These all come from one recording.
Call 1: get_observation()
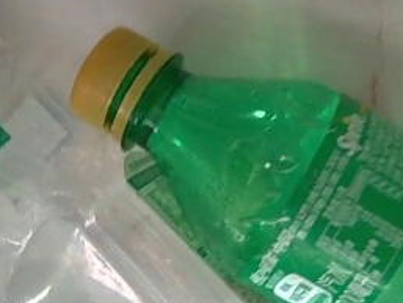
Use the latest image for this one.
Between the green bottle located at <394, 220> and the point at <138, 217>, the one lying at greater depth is the point at <138, 217>.
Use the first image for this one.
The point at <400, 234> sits 5.7 in from the camera.
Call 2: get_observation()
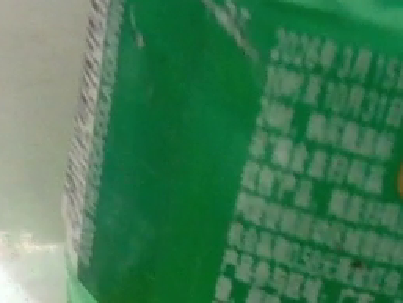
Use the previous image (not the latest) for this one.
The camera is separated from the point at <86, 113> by 6.8 in.
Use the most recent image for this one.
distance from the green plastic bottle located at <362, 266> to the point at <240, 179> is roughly 0.6 in
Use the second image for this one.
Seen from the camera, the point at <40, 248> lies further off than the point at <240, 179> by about 2.2 in.
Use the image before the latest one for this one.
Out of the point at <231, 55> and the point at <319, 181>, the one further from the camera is the point at <231, 55>.
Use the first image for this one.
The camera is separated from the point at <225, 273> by 6.6 in.
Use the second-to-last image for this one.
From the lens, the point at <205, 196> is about 6.3 in away.
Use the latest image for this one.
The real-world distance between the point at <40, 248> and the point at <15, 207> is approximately 0.4 in.
